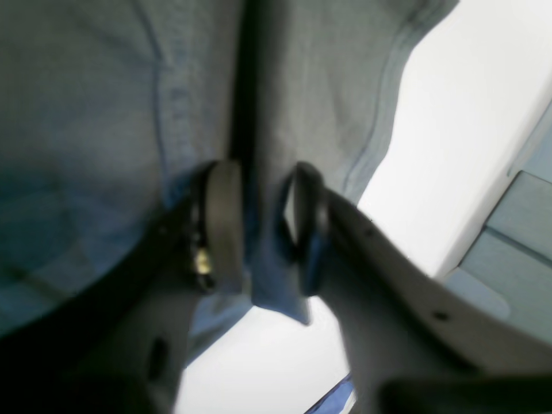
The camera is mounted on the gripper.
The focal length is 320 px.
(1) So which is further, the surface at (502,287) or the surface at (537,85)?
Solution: the surface at (502,287)
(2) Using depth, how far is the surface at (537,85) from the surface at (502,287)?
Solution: 34.5 centimetres
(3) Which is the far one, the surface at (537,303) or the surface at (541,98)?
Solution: the surface at (537,303)
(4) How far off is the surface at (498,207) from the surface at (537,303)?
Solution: 15.4 centimetres
